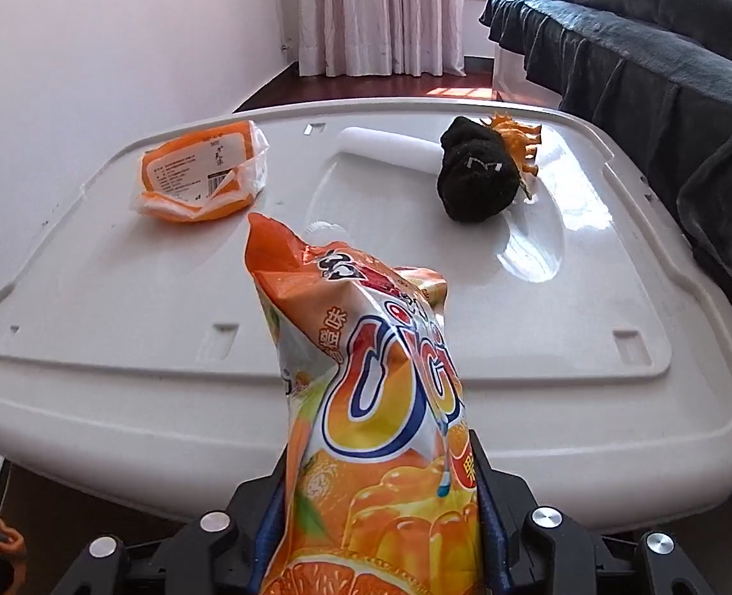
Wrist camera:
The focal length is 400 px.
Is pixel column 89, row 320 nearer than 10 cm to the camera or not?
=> no
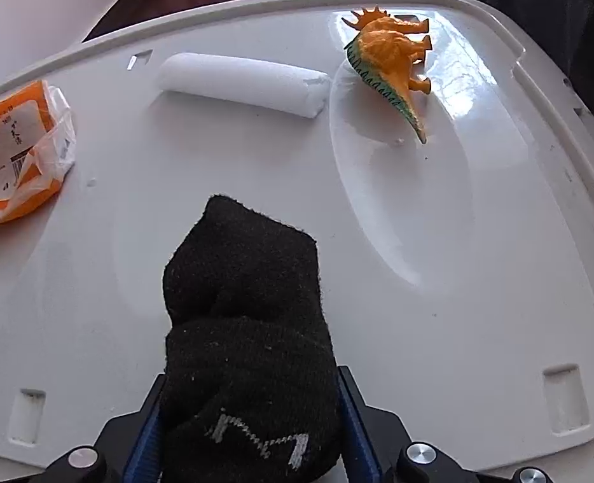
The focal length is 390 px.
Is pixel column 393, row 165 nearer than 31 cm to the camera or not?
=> yes
